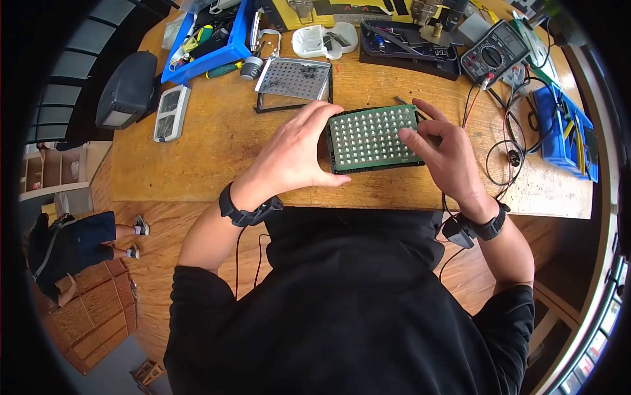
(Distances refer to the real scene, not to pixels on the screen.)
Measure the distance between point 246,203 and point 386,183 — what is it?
223mm

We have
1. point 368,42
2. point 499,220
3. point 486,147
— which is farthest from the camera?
point 486,147

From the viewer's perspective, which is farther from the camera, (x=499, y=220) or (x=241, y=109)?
(x=241, y=109)

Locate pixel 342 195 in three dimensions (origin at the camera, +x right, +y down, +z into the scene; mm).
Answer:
(25, -26, 340)

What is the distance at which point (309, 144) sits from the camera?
0.779 ft

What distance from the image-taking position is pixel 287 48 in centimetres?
30.6

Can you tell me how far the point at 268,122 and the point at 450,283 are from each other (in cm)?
141.1

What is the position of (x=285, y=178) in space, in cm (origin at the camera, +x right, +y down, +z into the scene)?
(-5.3, -4.1, 24.9)

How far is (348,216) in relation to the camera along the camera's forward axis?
49.6 centimetres

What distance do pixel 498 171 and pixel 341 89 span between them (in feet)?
1.14

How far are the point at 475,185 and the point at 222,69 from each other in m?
0.50

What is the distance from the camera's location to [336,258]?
35.5 centimetres

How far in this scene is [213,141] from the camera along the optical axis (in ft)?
1.16

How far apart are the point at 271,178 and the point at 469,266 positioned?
152.6cm

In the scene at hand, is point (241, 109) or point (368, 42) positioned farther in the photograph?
point (241, 109)

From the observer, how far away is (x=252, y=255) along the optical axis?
1.29 m

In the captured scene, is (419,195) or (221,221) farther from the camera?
(419,195)

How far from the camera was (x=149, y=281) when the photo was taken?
187.8 cm

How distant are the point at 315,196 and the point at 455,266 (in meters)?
1.23

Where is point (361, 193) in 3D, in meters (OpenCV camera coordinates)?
(0.057, -0.029, 0.337)

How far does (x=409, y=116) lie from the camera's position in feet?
0.78

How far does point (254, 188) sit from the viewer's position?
24.9 centimetres

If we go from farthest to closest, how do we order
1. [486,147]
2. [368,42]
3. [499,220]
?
[486,147] > [368,42] > [499,220]
